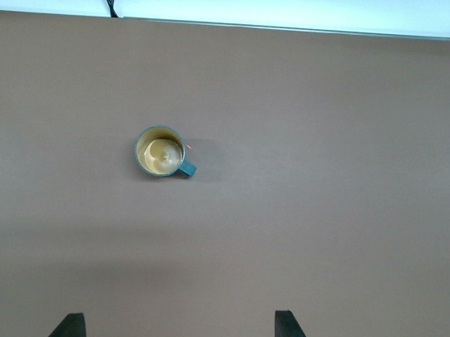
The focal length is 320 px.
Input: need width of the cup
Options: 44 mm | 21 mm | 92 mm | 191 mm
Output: 92 mm
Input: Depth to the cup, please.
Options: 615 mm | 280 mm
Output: 615 mm
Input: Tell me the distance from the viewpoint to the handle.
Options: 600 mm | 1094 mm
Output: 600 mm
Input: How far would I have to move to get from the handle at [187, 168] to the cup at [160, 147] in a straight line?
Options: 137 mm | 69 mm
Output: 69 mm
